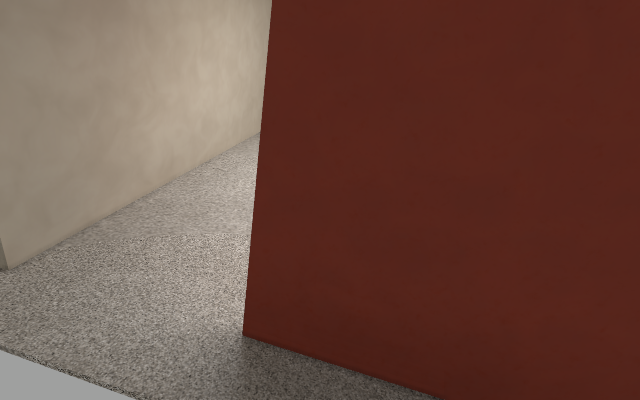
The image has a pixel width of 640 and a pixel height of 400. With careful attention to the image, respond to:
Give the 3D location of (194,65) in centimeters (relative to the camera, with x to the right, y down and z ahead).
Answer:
(-148.6, -159.3, 422.4)

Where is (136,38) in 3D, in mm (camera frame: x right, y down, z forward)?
(-1668, -1468, 3242)

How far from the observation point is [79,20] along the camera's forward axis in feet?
8.712

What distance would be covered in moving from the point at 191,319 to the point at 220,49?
362.7cm

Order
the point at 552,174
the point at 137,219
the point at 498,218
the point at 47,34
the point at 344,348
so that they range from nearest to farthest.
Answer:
the point at 552,174 < the point at 498,218 < the point at 344,348 < the point at 47,34 < the point at 137,219

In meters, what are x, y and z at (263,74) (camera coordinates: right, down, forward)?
(-1.004, -2.230, 6.337)

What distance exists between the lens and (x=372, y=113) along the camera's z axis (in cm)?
164.1

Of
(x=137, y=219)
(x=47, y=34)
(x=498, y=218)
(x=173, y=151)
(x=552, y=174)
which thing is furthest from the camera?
(x=173, y=151)

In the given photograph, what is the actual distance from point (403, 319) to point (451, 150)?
1009 mm

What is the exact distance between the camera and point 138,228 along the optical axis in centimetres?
332.9

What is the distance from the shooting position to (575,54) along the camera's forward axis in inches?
54.24

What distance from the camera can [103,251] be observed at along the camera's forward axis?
9.689 ft

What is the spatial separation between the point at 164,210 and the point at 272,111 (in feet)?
8.013

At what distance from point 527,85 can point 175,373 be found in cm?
232.7

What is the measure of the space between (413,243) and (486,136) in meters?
0.627

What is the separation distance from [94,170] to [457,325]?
3132 mm

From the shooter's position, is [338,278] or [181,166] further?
[181,166]

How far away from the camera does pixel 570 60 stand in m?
1.389

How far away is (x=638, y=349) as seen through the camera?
1.780 metres

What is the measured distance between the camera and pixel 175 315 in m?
2.465

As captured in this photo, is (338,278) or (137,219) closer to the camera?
(338,278)

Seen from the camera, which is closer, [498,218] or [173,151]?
[498,218]

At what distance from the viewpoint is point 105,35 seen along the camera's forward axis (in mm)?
2910
